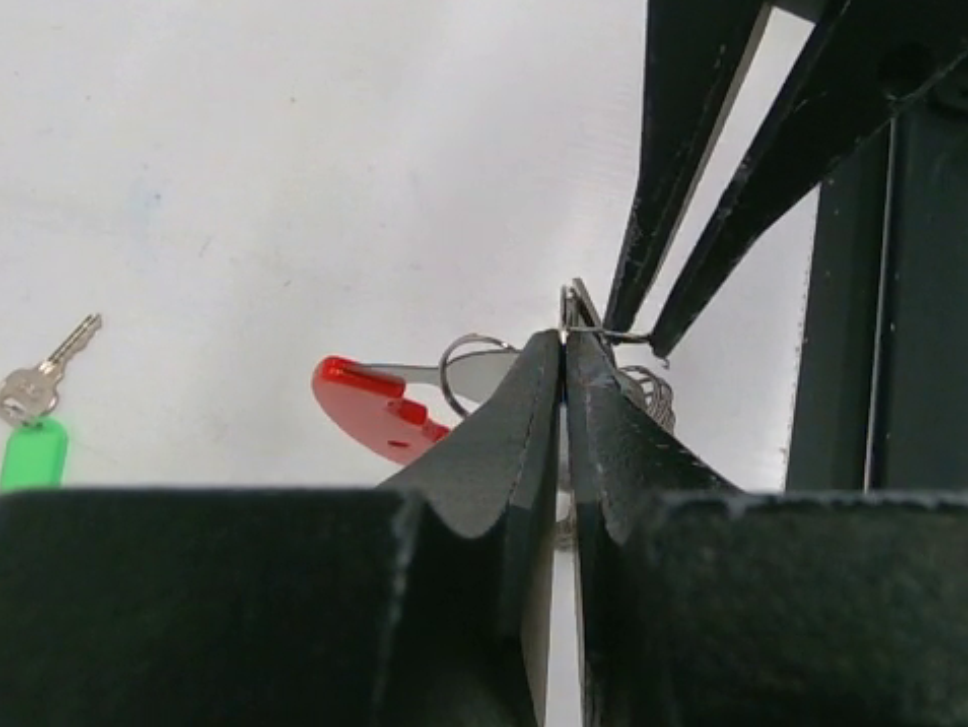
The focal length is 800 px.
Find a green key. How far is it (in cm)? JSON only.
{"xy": [35, 447], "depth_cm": 31.2}
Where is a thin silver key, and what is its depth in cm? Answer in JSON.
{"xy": [23, 399], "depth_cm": 32.3}
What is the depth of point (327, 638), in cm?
3.0
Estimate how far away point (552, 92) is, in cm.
39.7
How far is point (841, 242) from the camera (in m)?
0.369
